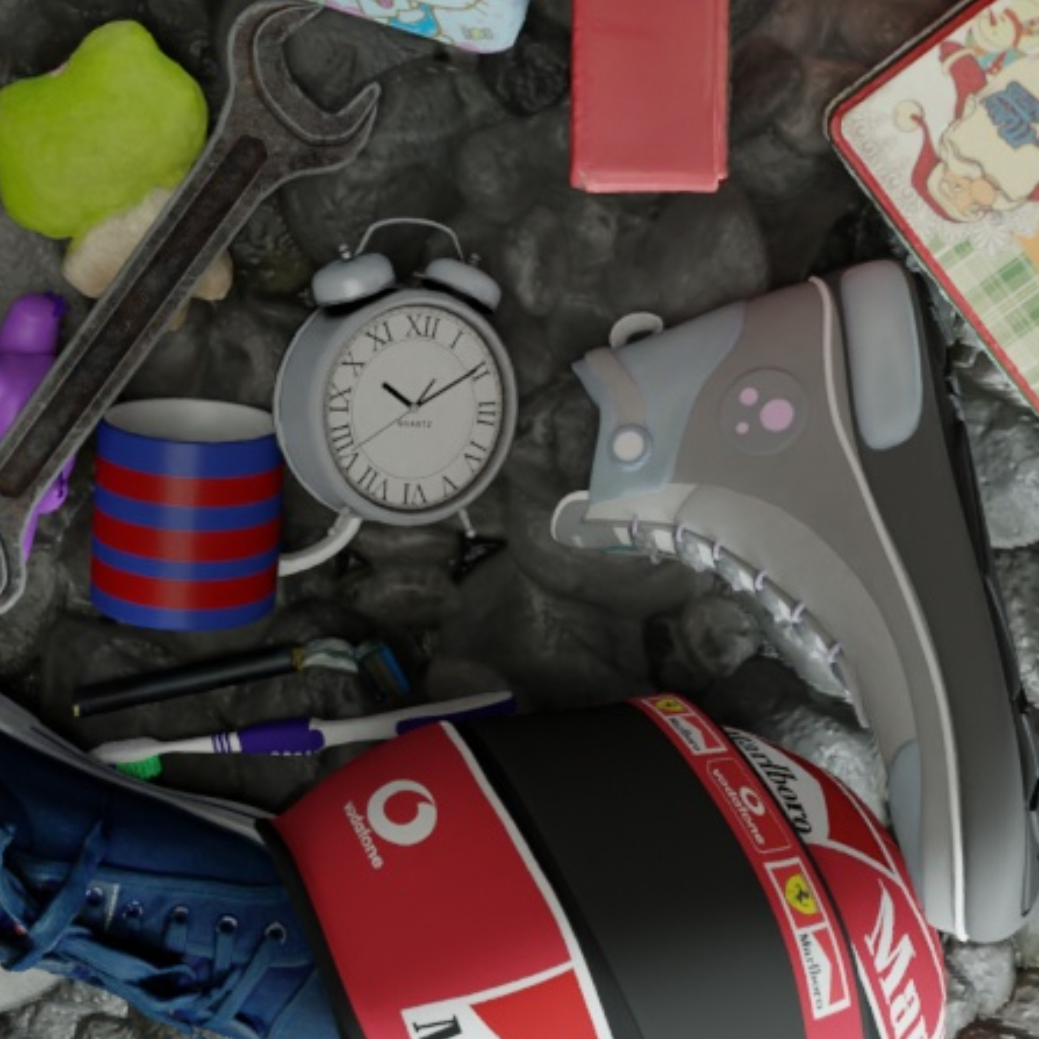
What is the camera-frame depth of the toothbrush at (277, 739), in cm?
90.0
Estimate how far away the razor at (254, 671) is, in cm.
89.6
